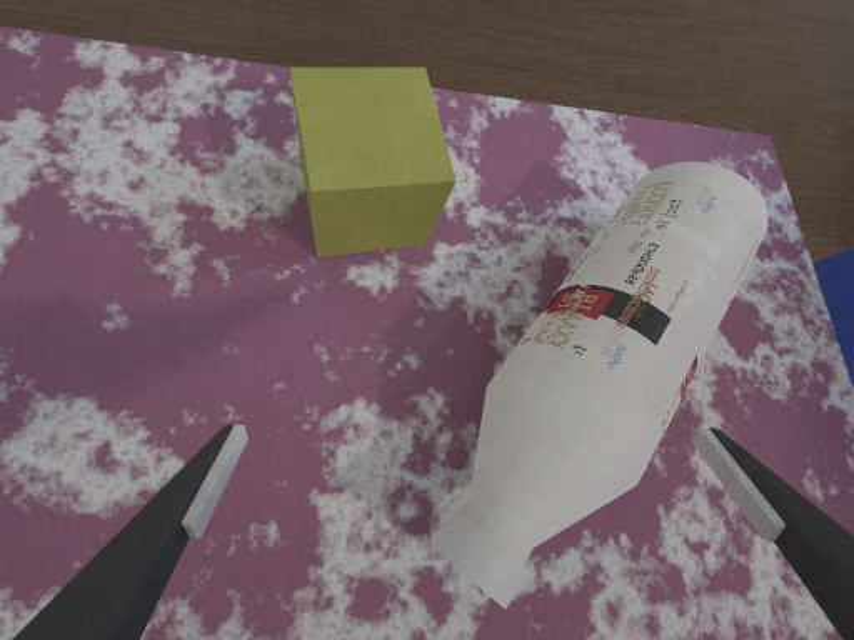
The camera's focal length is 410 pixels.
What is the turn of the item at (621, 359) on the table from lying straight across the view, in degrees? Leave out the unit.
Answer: 51
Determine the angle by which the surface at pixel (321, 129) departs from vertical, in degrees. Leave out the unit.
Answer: 90
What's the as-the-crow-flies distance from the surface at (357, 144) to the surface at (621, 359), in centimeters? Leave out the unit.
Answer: 11.8
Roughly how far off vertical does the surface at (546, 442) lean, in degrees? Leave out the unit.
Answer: 55
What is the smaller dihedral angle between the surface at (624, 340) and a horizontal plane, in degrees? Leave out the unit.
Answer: 17
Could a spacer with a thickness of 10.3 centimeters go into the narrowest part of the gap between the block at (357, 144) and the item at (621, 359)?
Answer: no
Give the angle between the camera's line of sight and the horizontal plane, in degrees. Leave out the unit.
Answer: 70
